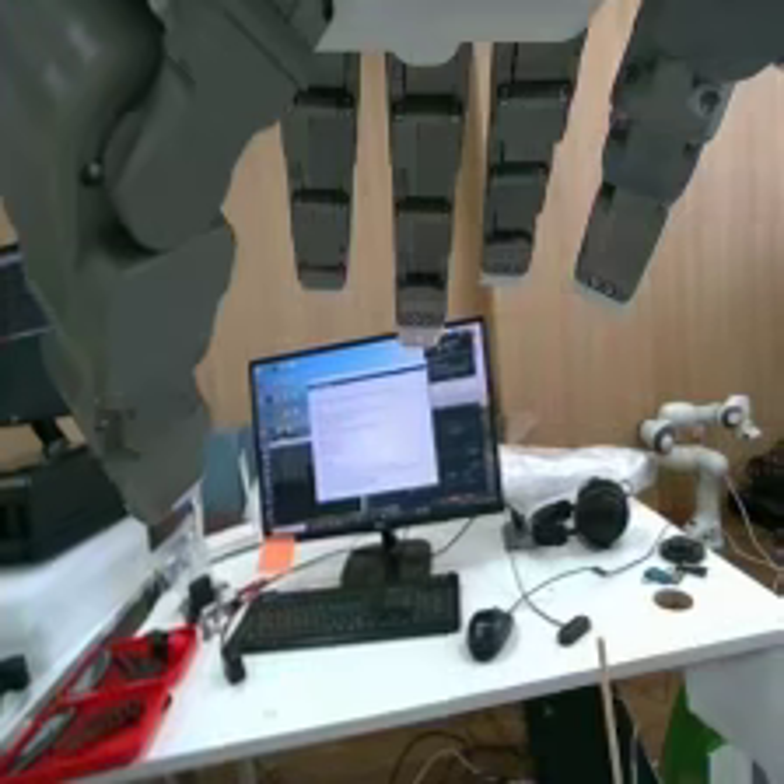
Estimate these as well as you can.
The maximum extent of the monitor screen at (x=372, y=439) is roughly 53 cm.
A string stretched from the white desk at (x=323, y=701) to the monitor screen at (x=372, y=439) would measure 44 cm.
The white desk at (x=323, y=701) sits 74 cm from the camera.
